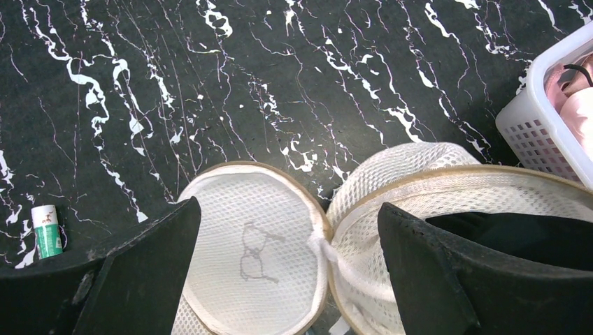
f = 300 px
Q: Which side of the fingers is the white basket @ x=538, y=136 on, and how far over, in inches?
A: right: 9.6 inches
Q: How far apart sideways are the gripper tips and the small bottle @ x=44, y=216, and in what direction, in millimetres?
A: left: 252 millimetres
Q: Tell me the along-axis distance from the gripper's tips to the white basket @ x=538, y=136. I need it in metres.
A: 0.135 metres
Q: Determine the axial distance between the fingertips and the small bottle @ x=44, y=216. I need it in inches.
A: 3.1 inches
